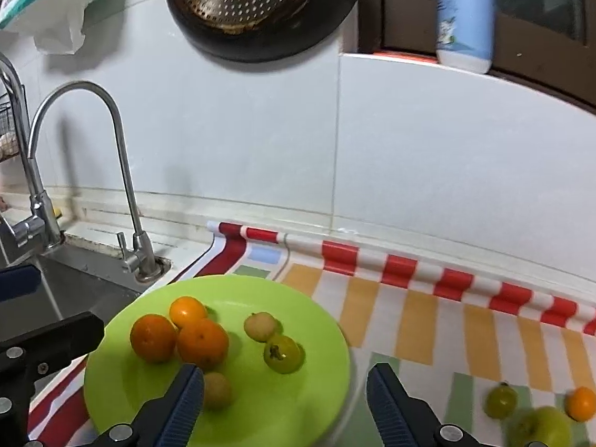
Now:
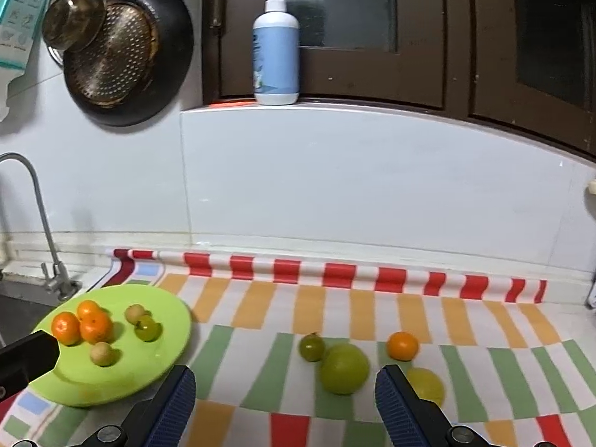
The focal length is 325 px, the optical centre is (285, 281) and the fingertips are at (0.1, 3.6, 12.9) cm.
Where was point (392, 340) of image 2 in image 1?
[575, 396]
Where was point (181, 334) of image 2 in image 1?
[340, 369]
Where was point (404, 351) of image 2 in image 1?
[584, 411]
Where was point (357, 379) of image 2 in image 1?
out of view
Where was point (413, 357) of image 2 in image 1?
[588, 418]
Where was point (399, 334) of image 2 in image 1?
[582, 389]
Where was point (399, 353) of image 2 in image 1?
[579, 412]
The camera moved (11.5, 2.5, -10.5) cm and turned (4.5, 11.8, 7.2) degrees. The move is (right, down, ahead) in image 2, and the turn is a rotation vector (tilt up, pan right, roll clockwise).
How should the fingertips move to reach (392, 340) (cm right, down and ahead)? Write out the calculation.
In image 1: (575, 396)
Lens distortion: too large to triangulate
Depth by eye: about 33.6 cm
Right of the camera: about 11.6 cm
Down from the camera: about 6.5 cm
Offset = (right, down, depth) - fingertips = (11.6, 6.5, 33.6) - (0.1, 3.6, 12.9) = (11.5, 2.9, 20.7) cm
Between the fingers? no
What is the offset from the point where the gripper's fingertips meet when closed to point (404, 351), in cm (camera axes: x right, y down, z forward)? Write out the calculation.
In image 1: (584, 411)
Lens distortion: too large to triangulate
Depth by eye: about 32.7 cm
Right of the camera: about 12.7 cm
Down from the camera: about 7.6 cm
Offset = (right, down, depth) - fingertips = (12.7, 7.6, 32.7) - (0.1, 3.6, 12.9) = (12.6, 4.0, 19.8) cm
Between the fingers? no
